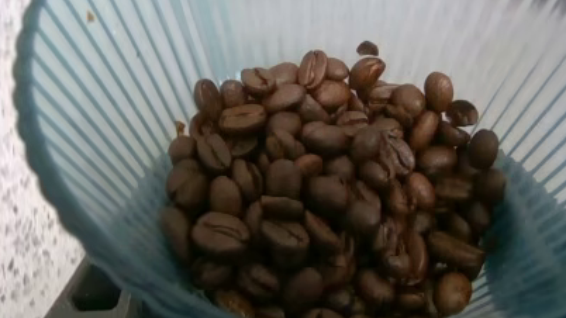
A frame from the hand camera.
- camera distance difference pixel x=19, y=20 vs pixel x=41, y=314: 3.1in.
- distance from pixel x=2, y=166 to pixel x=16, y=14: 3.7in.
- pixel x=2, y=166 depth: 7.4in.
- depth order pixel x=16, y=14 vs pixel x=59, y=244 - farther: Pixel x=16, y=14.
- true distance pixel x=59, y=244 to pixel x=19, y=20: 5.2in.
